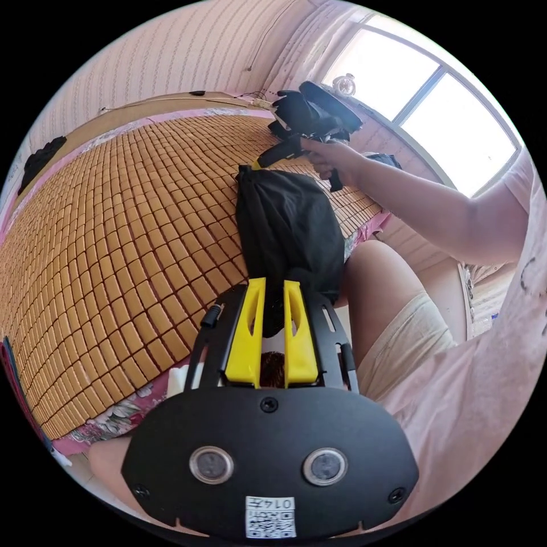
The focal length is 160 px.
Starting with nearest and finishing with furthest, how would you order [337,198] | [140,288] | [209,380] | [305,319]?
[209,380], [305,319], [140,288], [337,198]

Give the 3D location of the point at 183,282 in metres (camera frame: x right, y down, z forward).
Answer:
(-0.132, 0.003, 0.207)

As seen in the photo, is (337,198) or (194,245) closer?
(194,245)

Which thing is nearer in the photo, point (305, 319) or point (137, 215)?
point (305, 319)

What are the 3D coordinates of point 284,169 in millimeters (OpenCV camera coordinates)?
(27, -333, 415)

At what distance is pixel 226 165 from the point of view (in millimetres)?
339

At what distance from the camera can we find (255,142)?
44.8 centimetres

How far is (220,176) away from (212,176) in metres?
0.02

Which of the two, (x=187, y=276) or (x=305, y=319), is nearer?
(x=305, y=319)

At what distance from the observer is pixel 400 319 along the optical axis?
224mm

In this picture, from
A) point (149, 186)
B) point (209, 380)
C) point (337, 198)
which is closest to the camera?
point (209, 380)

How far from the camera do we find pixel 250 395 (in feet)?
0.16

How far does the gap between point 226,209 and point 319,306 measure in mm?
271

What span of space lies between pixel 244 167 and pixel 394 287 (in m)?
0.41

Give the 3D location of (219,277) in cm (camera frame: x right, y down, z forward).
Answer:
(-8.4, -0.4, 23.1)

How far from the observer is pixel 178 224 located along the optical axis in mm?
236

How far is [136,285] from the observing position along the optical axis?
17.8cm

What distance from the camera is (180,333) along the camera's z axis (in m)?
0.18

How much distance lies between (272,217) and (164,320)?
0.22 m

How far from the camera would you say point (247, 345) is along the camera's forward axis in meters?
0.07

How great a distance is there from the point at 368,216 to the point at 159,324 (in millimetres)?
637

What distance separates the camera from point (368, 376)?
21.5cm

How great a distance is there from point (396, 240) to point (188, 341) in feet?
5.97
